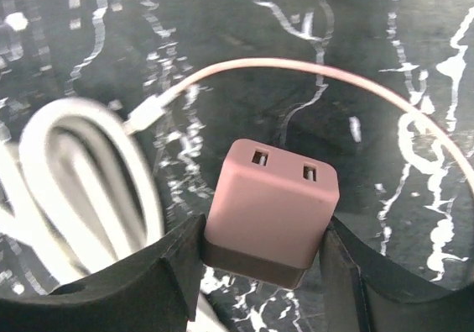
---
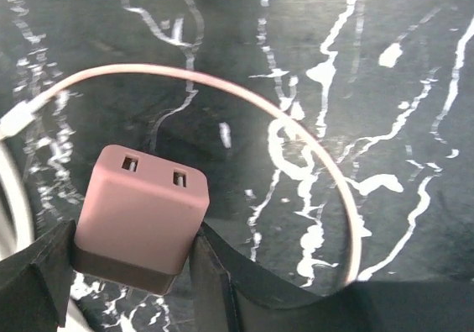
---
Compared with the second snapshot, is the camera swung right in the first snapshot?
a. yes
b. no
b.
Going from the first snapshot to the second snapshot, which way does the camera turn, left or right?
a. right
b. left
a.
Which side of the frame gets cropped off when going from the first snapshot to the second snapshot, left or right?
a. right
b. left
b.
